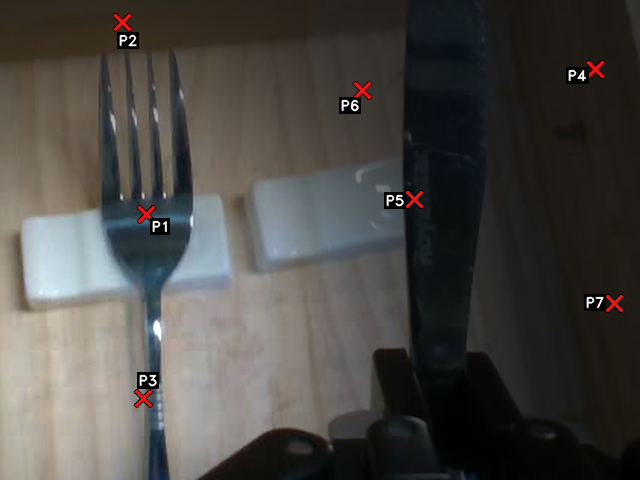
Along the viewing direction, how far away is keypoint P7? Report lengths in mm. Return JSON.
{"estimate_mm": 329}

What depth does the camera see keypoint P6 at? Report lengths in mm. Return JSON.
{"estimate_mm": 377}

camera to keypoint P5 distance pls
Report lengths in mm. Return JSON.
{"estimate_mm": 164}

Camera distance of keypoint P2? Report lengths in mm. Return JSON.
{"estimate_mm": 344}

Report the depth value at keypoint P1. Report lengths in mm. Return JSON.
{"estimate_mm": 326}

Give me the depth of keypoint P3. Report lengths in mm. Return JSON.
{"estimate_mm": 329}

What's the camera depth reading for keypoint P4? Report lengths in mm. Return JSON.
{"estimate_mm": 324}

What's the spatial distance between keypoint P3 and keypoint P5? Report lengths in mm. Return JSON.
{"estimate_mm": 195}

